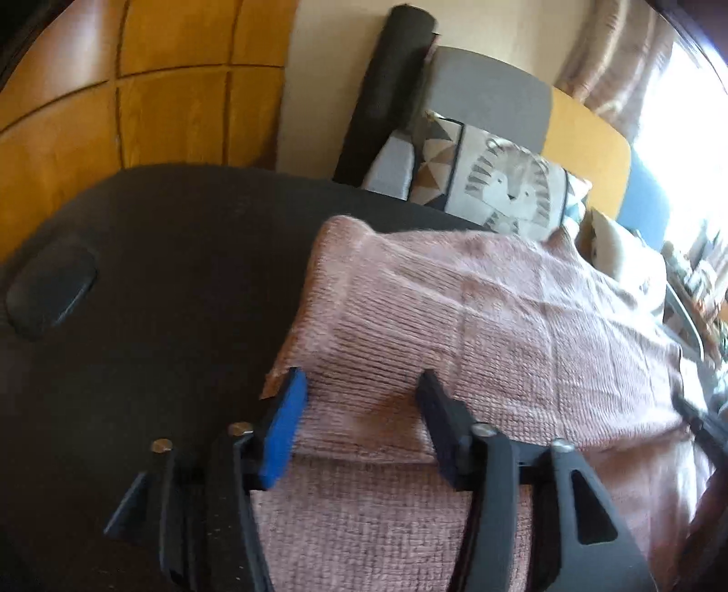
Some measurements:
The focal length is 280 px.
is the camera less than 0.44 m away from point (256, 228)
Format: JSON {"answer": true}
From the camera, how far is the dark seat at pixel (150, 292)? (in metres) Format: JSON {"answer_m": 0.147}
